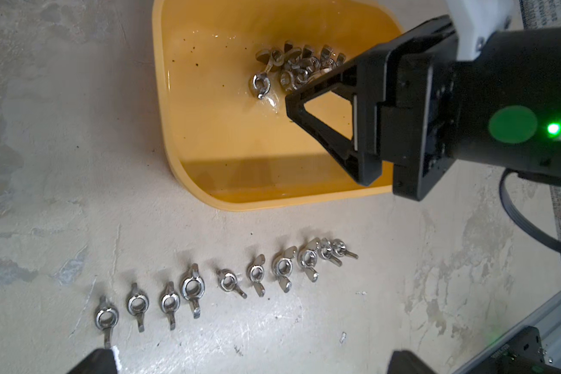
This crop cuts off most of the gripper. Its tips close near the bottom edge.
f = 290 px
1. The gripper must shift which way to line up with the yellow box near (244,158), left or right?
Left
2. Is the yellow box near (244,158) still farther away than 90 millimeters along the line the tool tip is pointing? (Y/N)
Y
